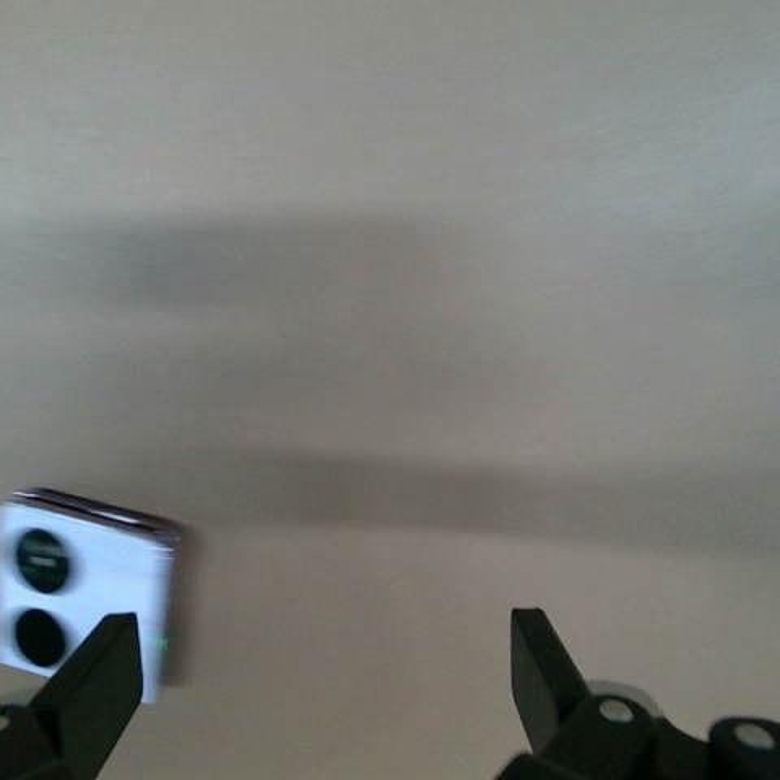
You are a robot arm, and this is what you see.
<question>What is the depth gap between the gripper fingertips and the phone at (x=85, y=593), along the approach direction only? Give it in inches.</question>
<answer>4</answer>
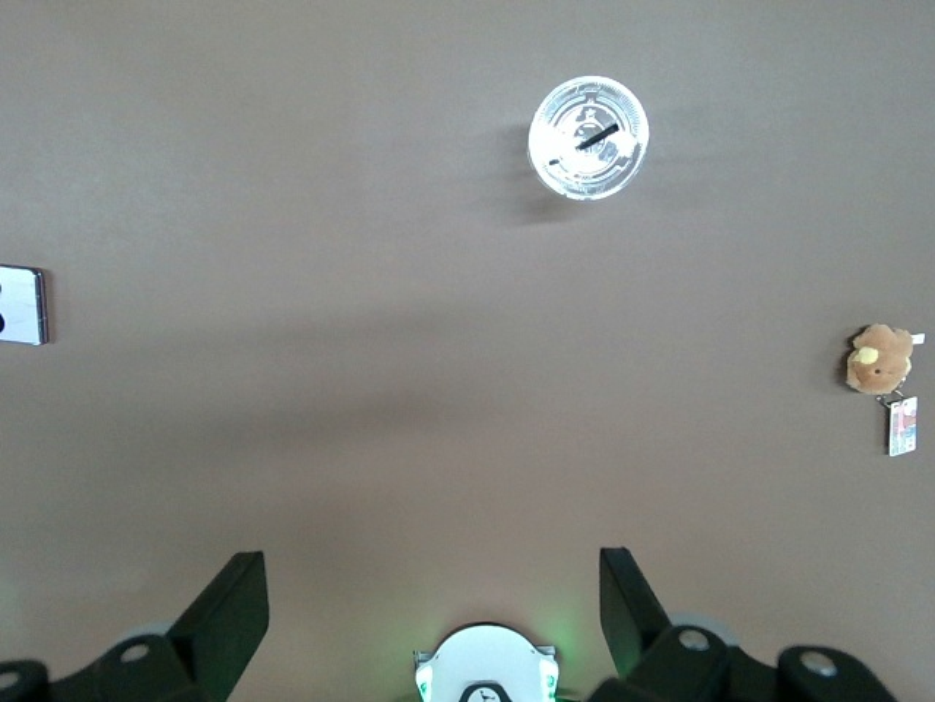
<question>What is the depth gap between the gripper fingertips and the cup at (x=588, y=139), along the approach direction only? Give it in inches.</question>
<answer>13</answer>
